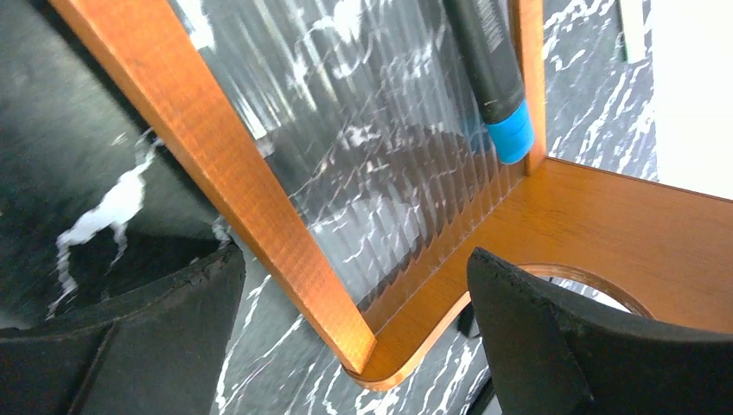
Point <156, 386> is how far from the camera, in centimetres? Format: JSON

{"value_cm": 8.7}

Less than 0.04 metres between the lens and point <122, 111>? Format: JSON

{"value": false}

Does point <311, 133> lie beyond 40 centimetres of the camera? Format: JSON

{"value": false}

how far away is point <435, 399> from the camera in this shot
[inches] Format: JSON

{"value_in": 12.9}

